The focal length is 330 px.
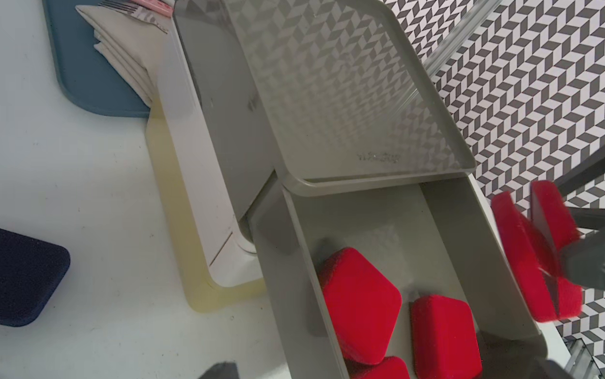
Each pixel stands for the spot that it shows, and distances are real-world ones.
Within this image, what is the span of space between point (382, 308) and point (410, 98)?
0.176 m

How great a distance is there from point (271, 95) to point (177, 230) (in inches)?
7.48

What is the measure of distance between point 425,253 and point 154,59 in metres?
0.351

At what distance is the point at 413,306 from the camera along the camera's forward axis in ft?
0.838

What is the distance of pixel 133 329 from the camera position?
0.303 m

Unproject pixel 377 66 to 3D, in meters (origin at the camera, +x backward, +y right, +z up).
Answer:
(-0.283, 0.071, 0.103)

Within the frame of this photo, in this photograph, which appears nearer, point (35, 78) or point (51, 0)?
point (35, 78)

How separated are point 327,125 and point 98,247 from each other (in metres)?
0.231

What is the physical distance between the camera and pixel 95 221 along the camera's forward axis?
0.328 meters

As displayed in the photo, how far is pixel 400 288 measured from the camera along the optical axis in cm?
26.3

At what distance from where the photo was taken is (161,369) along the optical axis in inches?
11.75

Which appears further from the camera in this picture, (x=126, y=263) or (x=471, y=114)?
(x=471, y=114)

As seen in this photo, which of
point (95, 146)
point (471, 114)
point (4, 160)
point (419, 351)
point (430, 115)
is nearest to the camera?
point (419, 351)

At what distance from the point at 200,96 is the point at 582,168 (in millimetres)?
262

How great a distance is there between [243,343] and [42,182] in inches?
8.52

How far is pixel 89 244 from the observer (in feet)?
1.043

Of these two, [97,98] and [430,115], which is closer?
[430,115]

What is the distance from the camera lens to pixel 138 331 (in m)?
0.303

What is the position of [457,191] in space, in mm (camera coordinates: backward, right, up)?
(-296, 154, -3)

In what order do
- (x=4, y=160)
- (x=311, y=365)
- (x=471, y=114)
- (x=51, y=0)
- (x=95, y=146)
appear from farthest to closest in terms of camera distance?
(x=471, y=114), (x=51, y=0), (x=95, y=146), (x=4, y=160), (x=311, y=365)

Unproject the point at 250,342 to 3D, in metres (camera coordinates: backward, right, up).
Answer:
(-0.336, -0.045, -0.140)

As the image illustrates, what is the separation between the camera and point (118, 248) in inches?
12.81

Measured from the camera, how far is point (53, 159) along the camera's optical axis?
33.7 centimetres
